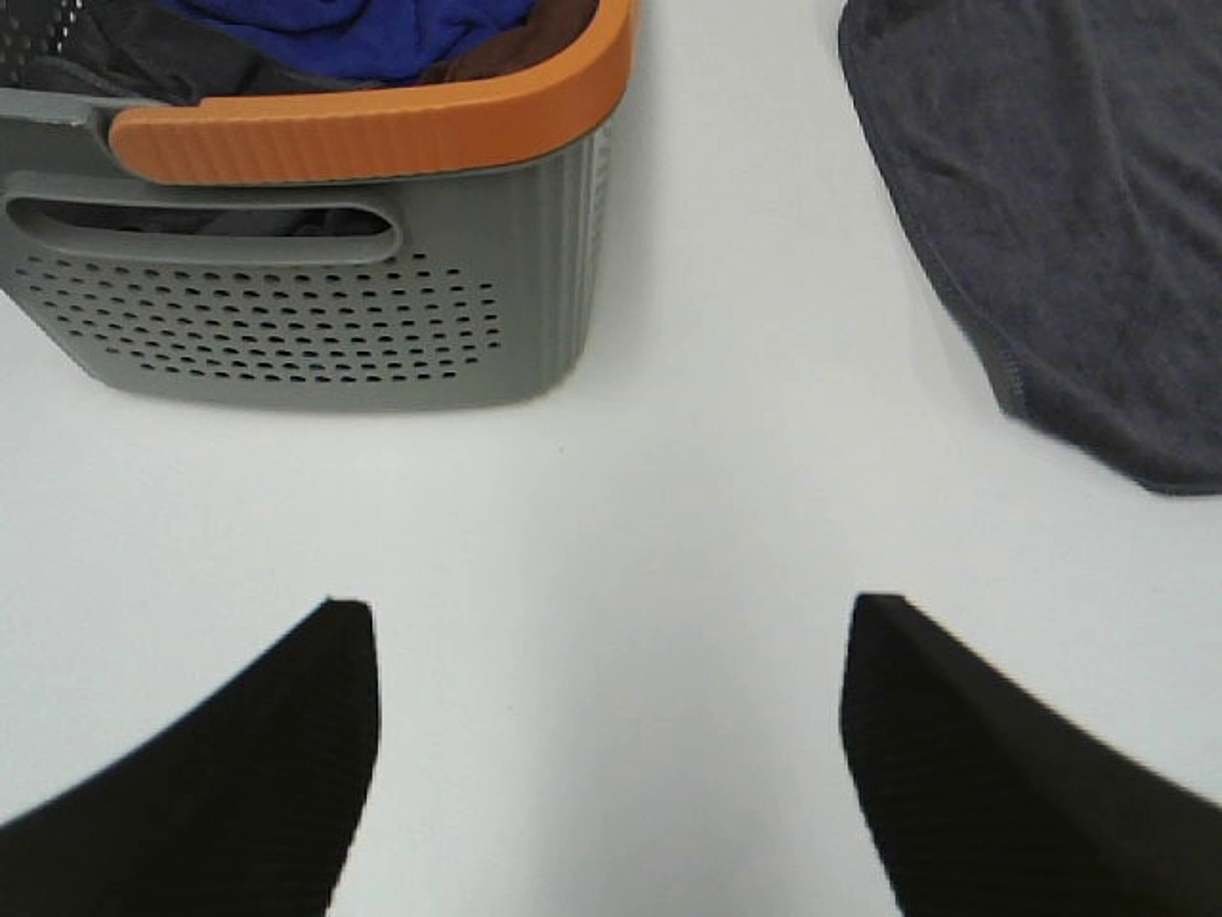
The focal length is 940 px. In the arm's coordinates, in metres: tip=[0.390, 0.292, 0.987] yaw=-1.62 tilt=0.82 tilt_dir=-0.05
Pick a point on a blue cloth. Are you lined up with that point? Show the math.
Blue cloth: at (350, 39)
Spot straight below the gripper: (588, 809)
Error right in the picture: about -0.125 m
Error up in the picture: about 0.353 m
Picture right, in the arm's axes = (cos(yaw), sin(yaw)) = (cos(-1.62), sin(-1.62)) = (-0.049, -0.999)
Picture up, in the arm's axes = (-sin(yaw), cos(yaw)) = (0.999, -0.049)
Move = error right * picture right + error up * picture up = -0.125 * (-0.049, -0.999) + 0.353 * (0.999, -0.049) = (0.359, 0.108) m
Target = tip + move = (0.390, 0.292) + (0.359, 0.108) = (0.749, 0.400) m
Length of the move = sqrt(0.359^2 + 0.108^2) = 0.375 m
Lined up (within 0.02 m)? 0.375 >= 0.02, so no
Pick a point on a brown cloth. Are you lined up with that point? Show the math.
Brown cloth: at (489, 58)
Spot straight below the gripper: (588, 809)
Error right in the picture: about -0.052 m
Error up in the picture: about 0.329 m
Picture right, in the arm's axes = (cos(yaw), sin(yaw)) = (cos(-1.62), sin(-1.62)) = (-0.049, -0.999)
Picture up, in the arm's axes = (-sin(yaw), cos(yaw)) = (0.999, -0.049)
Move = error right * picture right + error up * picture up = -0.052 * (-0.049, -0.999) + 0.329 * (0.999, -0.049) = (0.331, 0.036) m
Target = tip + move = (0.390, 0.292) + (0.331, 0.036) = (0.721, 0.328) m
Length of the move = sqrt(0.331^2 + 0.036^2) = 0.333 m
Lined up (within 0.02 m)? 0.333 >= 0.02, so no
